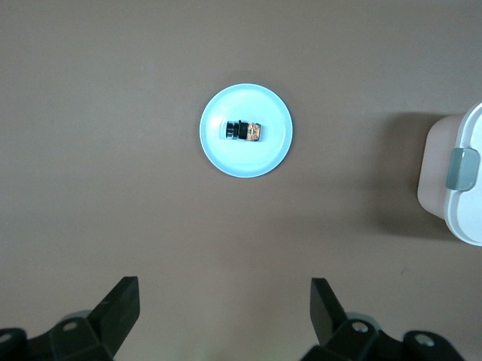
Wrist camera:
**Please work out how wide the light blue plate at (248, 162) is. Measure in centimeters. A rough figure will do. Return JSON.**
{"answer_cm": 19}

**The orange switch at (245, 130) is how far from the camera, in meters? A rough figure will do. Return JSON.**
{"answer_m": 0.57}

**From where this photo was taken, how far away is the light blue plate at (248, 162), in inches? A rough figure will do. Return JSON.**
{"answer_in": 24}

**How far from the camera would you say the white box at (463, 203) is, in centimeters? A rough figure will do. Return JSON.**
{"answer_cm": 45}

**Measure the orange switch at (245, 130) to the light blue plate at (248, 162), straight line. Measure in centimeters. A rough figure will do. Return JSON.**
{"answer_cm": 7}

